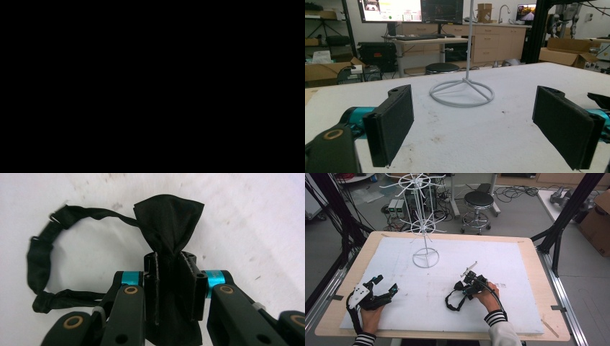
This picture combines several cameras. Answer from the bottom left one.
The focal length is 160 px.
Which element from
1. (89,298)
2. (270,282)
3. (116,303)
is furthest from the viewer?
(270,282)

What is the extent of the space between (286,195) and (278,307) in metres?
0.09

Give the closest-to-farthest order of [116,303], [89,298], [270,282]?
[116,303] < [89,298] < [270,282]

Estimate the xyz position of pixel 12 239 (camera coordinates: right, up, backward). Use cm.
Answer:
(-11.8, 1.6, -13.1)

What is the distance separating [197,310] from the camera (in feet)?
0.26

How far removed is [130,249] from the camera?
5.00 inches

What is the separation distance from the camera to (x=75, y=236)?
0.426ft

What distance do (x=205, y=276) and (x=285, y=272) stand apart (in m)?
0.09

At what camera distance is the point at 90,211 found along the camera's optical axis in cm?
12.8

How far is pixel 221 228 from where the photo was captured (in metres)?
0.13

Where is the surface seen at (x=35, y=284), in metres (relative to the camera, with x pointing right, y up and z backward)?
(-0.091, -0.020, -0.121)

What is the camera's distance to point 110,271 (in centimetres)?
12.5

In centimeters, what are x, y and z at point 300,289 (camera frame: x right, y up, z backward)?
(11.3, -2.3, -11.9)

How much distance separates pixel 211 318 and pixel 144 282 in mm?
36

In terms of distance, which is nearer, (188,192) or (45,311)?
(45,311)

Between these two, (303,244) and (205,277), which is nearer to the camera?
(205,277)

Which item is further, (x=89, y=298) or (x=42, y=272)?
(x=42, y=272)

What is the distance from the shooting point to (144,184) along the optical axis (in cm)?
13.5

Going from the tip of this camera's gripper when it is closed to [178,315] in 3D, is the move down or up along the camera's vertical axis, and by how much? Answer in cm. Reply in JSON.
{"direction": "down", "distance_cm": 2.6}

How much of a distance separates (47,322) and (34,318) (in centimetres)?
1.1

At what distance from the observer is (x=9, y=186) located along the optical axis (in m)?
0.14

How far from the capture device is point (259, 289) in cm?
12.0

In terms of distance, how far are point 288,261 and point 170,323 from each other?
0.11 m

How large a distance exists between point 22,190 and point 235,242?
18.7 centimetres

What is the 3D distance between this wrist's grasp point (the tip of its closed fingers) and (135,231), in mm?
41

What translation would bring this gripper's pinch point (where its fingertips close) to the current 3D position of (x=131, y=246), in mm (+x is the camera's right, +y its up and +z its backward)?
(-26, 17, -15)

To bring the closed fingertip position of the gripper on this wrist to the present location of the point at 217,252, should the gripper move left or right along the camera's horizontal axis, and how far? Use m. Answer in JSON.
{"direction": "right", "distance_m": 0.043}
